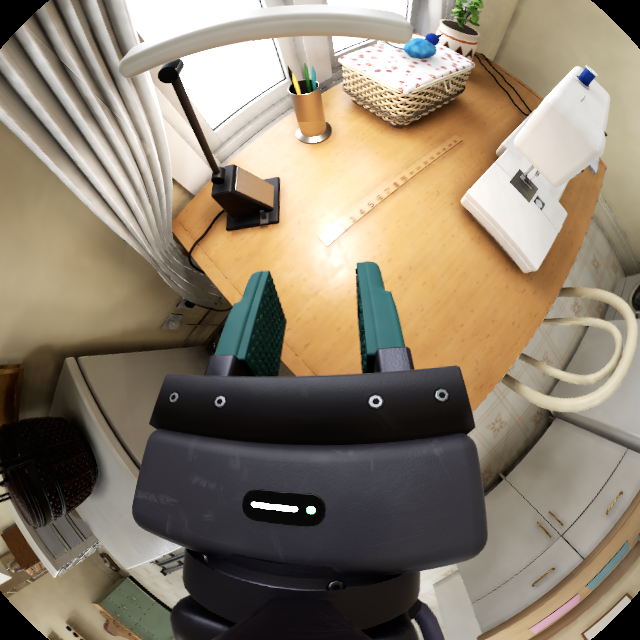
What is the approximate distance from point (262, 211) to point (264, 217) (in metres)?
0.016

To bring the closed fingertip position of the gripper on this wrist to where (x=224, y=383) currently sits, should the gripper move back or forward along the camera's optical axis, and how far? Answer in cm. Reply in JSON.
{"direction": "back", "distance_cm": 6.0}

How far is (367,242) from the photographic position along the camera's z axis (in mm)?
461

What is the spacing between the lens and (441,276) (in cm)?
44.1

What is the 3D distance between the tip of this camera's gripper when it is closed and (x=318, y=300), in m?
0.338

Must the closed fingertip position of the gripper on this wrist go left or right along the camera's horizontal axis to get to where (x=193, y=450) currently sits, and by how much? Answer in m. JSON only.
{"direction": "left", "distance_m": 0.033}

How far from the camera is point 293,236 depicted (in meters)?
0.479

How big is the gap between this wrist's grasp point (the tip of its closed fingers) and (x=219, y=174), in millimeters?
368

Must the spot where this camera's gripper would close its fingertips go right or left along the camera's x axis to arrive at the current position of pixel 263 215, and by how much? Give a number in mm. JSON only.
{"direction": "left", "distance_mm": 111}

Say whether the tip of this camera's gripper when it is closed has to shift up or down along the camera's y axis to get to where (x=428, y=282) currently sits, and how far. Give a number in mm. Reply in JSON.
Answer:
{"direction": "up", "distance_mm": 58}

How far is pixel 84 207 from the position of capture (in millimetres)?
308

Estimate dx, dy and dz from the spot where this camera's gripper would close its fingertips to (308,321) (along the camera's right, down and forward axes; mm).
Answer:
(-20, 16, 337)

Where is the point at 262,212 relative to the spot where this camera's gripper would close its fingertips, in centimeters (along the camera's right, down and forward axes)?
(-11.2, -19.8, 32.6)

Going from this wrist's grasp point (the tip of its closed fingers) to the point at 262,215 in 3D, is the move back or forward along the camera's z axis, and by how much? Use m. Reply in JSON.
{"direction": "forward", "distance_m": 0.333}

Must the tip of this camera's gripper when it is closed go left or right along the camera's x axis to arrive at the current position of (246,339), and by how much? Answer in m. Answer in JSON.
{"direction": "left", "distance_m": 0.026}

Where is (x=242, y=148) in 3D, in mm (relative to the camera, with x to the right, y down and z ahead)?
(-216, -478, 569)

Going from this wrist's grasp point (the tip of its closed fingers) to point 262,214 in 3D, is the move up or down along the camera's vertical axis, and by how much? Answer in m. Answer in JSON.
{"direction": "up", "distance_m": 0.195}

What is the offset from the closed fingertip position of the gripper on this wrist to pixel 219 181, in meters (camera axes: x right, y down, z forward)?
(-0.174, -0.228, 0.240)
